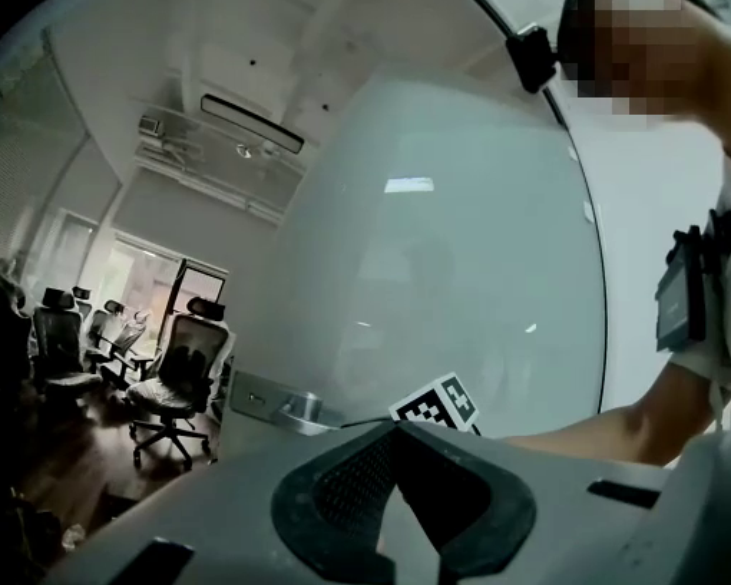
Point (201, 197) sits 2.7 metres from the camera.
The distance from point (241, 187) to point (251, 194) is 0.2 metres.
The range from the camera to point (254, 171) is 2.9 metres.
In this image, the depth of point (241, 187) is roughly 2.8 metres.
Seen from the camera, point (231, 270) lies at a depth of 3.0 metres.
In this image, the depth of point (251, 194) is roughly 2.9 metres.
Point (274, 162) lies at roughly 2.8 metres from the camera.
